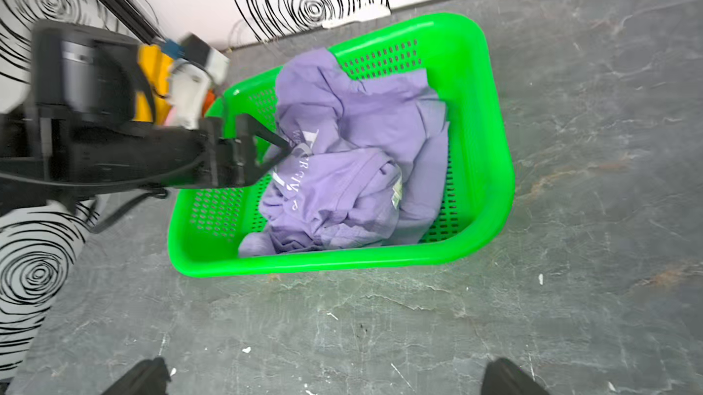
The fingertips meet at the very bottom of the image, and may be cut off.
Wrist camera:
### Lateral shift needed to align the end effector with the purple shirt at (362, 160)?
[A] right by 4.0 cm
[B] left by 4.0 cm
A

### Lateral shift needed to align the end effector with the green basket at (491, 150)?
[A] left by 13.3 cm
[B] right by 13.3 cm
B

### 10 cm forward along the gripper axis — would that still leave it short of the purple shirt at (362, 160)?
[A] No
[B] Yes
B

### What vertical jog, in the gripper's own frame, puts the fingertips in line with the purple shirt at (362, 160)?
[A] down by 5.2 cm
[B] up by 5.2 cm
A

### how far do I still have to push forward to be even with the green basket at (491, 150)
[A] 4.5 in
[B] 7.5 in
B

